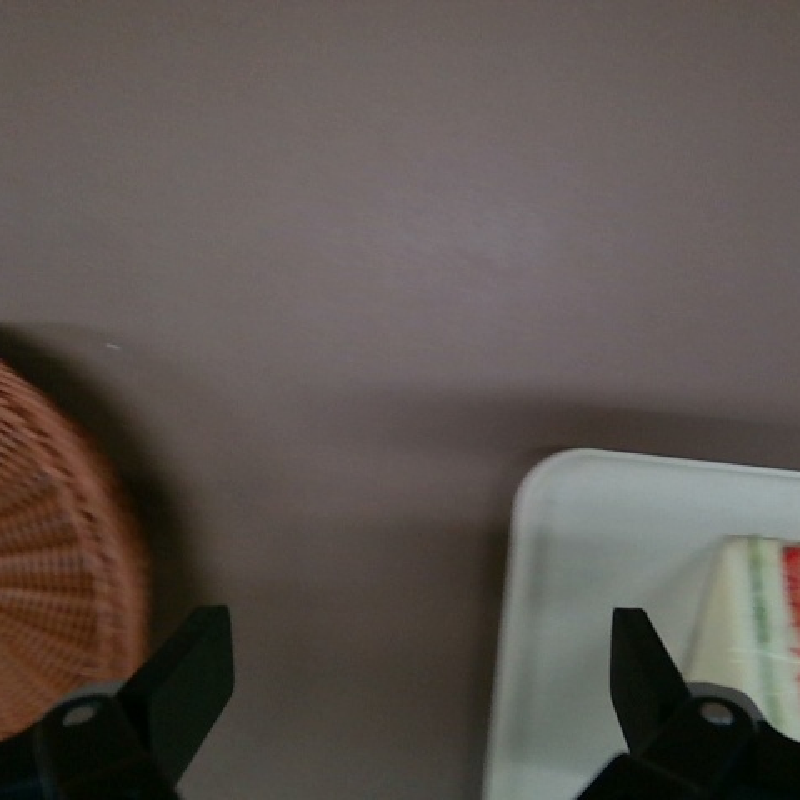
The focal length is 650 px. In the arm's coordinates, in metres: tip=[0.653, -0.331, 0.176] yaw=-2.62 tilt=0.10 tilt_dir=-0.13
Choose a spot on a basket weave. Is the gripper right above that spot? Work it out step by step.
Basket weave: pixel (42, 599)
Going straight down, the gripper lands at: (476, 475)
Gap right in the image ~ -0.234 m
Gap up in the image ~ -0.068 m
Image right, in the arm's axes = (cos(yaw), sin(yaw)) = (cos(-2.62), sin(-2.62)) = (-0.867, -0.498)
Image up, in the arm's axes = (-sin(yaw), cos(yaw)) = (0.498, -0.867)
Move = gap right * image right + gap up * image up = -0.234 * (-0.867, -0.498) + (-0.068) * (0.498, -0.867) = (0.169, 0.175) m
Target = tip + move = (0.653, -0.331) + (0.169, 0.175) = (0.822, -0.156) m
Length of the move = sqrt(0.169**2 + 0.175**2) = 0.243 m
Lined up (within 0.02 m)? 0.243 >= 0.02, so no
